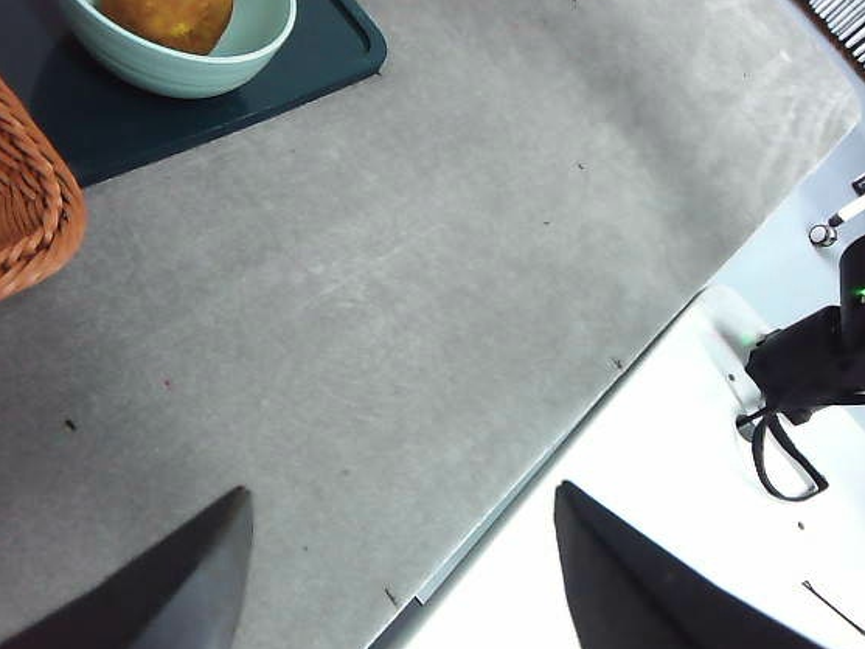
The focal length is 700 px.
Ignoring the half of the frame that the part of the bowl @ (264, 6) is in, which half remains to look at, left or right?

Right.

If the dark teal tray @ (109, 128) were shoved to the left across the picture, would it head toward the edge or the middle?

The edge.

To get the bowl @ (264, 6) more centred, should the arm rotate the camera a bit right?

No.

